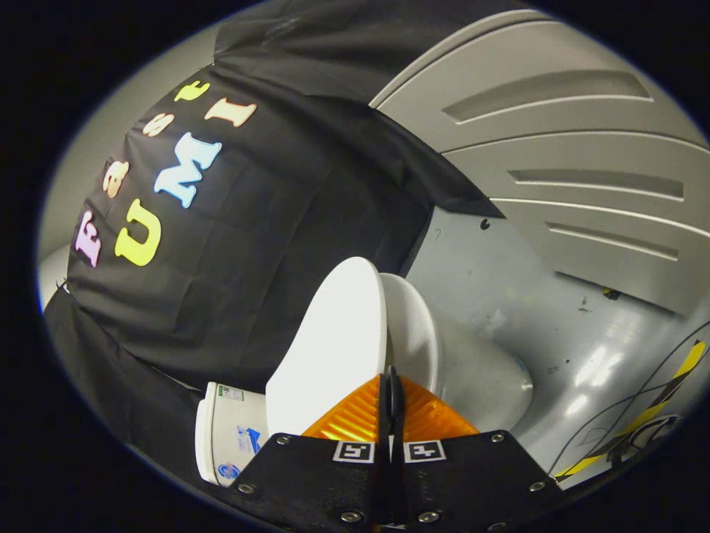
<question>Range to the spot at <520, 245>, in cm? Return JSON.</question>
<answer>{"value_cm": 56.9}</answer>
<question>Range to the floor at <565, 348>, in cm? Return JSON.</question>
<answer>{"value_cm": 33.8}</answer>
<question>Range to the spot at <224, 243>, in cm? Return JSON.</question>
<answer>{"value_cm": 99.3}</answer>
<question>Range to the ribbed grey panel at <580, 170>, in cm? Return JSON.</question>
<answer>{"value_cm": 13.5}</answer>
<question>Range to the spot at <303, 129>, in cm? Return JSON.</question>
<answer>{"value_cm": 100.6}</answer>
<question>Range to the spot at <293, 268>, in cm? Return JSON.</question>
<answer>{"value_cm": 108.1}</answer>
